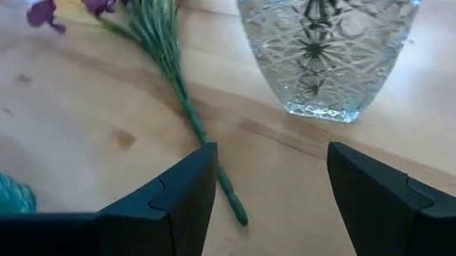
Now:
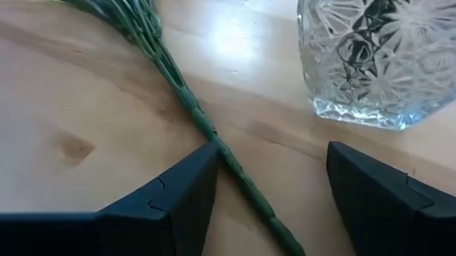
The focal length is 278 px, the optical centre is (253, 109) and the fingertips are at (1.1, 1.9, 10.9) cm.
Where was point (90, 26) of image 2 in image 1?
[133, 51]
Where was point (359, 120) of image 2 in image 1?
[318, 115]
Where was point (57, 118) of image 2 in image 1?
[112, 119]
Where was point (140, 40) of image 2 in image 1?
[161, 64]
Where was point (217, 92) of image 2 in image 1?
[220, 97]
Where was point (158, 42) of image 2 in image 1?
[173, 65]
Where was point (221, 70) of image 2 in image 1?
[225, 80]
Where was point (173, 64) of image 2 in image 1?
[182, 81]
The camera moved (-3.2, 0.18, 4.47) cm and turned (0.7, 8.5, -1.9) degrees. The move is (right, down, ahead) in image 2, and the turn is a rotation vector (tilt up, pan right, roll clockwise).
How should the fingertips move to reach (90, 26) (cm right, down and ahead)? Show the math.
In image 1: (133, 51)
Lens distortion: small
Corrected for the turn = (133, 51) rotated by (-0.7, -8.5, 1.9) degrees = (83, 45)
Shift in y = 45 - 26 = 19 px
Pixels from centre = 45 - 109 = -64 px
Depth = (focal length * move down - pixels from centre * move ahead) / shift = (278 * 0.18 - (-64) * 4.47) / 19 = (50.04 - (-286.08)) / 19 = 336.12 / 19 = 17.7 cm
Right of the camera = (x - centre x) * depth / focal length = (90 - 253) * 17.7 / 278 = -10.4 cm
Down from the camera = (y - centre y) * depth / focal length = (26 - 109) * 17.7 / 278 = -5.3 cm
Offset = (right, down, depth) - fingertips = (-10.4, -5.3, 17.7) - (1.1, 1.9, 10.9) = (-11.5, -7.2, 6.8) cm
Between the fingers? no
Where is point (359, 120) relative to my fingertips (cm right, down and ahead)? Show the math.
In image 1: (318, 115)
Lens distortion: small
Corrected for the turn = (318, 115) rotated by (-0.7, -8.5, 1.9) degrees = (275, 120)
Shift in x = 275 - 359 = -84 px
Pixels from centre = 275 - 253 = 22 px
Depth = (focal length * move right - pixels from centre * move ahead) / shift = (278 * (-3.2) - 22 * 4.47) / (-84) = (-889.6 - 98.34) / (-84) = -987.94 / (-84) = 11.8 cm
Right of the camera = (x - centre x) * depth / focal length = (359 - 253) * 11.8 / 278 = 4.5 cm
Down from the camera = (y - centre y) * depth / focal length = (120 - 109) * 11.8 / 278 = 0.5 cm
Offset = (right, down, depth) - fingertips = (4.5, 0.5, 11.8) - (1.1, 1.9, 10.9) = (3.4, -1.4, 0.9) cm
Between the fingers? maybe
